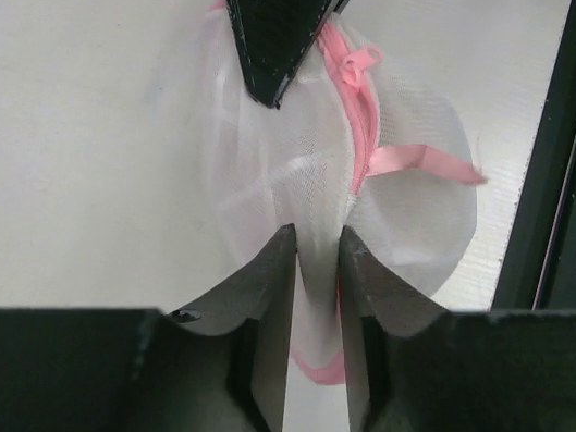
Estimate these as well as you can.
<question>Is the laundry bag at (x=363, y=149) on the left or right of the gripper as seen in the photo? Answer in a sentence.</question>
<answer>Relative to the end effector, the laundry bag at (x=363, y=149) falls on the right.</answer>
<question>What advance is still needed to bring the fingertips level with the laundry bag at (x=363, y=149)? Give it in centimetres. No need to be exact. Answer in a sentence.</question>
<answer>The fingertips would draw level with the laundry bag at (x=363, y=149) after a forward move of 3 centimetres.</answer>
